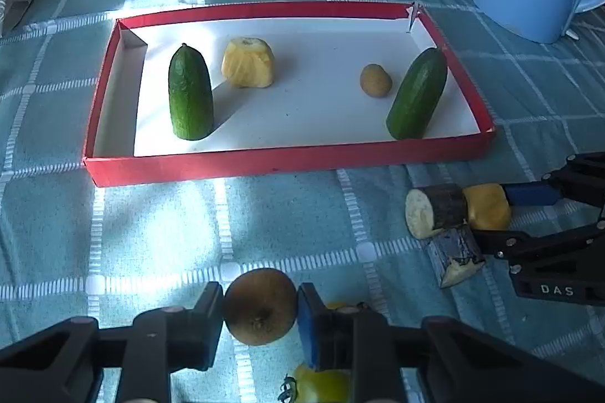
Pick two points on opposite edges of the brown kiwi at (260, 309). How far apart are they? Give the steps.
Actual span: about 2.8 cm
Endpoints: (260, 268), (260, 346)
Apparent span = 346 - 268 = 78 px
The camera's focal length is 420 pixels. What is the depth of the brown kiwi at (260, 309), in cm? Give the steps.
Depth = focal length * actual span / apparent span = 420 * 2.8 / 78 = 15.1 cm
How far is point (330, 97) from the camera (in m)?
0.35
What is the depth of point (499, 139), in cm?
33.5
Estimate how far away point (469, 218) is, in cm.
26.1
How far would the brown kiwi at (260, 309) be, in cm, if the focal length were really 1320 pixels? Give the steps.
Depth = focal length * actual span / apparent span = 1320 * 2.8 / 78 = 47.4 cm
